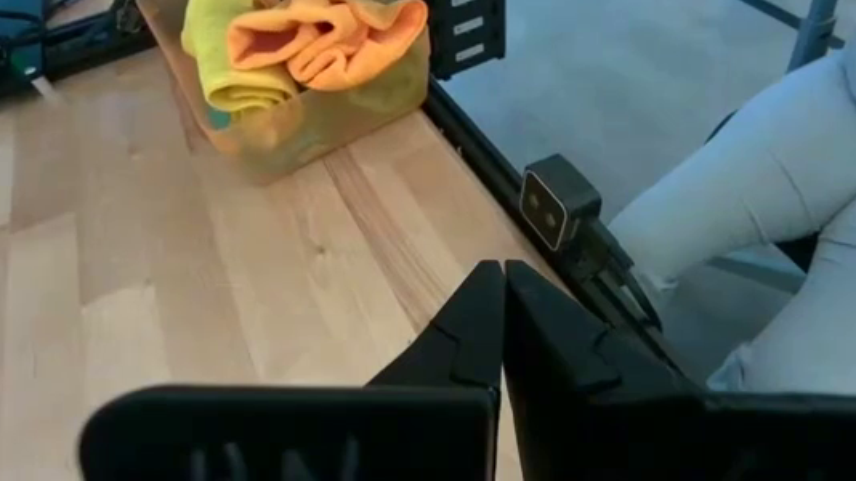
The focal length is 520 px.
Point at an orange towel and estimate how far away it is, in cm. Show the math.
Pixel: (337, 34)
Opposite edges: (256, 10), (407, 49)
Size in pixels = √((407 - 256)² + (49 - 10)²) = 156 px
Actual size ≈ 10.9 cm
Distance = focal length × actual size / size in pixels = 520 × 10.9 / 156 = 36.3 cm
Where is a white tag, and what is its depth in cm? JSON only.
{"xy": [475, 23], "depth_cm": 71.9}
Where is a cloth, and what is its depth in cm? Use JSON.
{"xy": [739, 183], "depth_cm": 54.2}
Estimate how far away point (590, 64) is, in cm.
155.1
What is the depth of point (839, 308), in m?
0.472
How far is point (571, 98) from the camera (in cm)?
146.3
